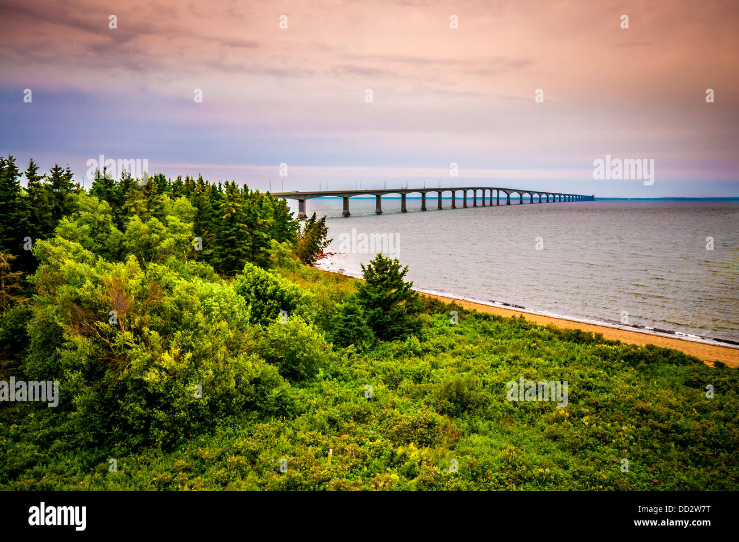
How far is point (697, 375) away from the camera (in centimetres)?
2259

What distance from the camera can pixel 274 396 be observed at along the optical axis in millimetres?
19000

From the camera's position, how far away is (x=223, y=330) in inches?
755

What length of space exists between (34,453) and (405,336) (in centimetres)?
2035

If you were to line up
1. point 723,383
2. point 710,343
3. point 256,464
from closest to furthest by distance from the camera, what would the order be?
point 256,464 → point 723,383 → point 710,343

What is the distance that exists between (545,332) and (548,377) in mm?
9189

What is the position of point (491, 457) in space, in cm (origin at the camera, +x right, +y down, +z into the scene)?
(448, 685, 1485)

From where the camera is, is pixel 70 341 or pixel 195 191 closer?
pixel 70 341

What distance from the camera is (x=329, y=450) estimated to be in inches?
611

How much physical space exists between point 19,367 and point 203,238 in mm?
28507

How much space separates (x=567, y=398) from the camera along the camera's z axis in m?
19.8

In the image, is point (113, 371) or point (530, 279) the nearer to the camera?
point (113, 371)

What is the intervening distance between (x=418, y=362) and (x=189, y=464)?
45.3 ft

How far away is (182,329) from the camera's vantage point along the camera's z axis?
1814 cm

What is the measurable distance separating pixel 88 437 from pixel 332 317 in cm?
1591

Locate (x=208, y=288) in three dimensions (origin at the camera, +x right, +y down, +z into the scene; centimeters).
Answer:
(-947, 104, 2373)

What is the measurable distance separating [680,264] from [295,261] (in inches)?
2318

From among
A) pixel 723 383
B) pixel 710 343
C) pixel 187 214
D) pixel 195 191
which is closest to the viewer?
pixel 723 383

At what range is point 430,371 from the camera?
23047 mm

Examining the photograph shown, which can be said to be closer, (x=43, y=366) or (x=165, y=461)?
(x=165, y=461)

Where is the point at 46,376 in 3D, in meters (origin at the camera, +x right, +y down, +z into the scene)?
(-16.73, 5.45, 20.92)

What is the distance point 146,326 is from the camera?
1727 cm

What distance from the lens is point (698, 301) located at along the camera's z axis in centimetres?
4188
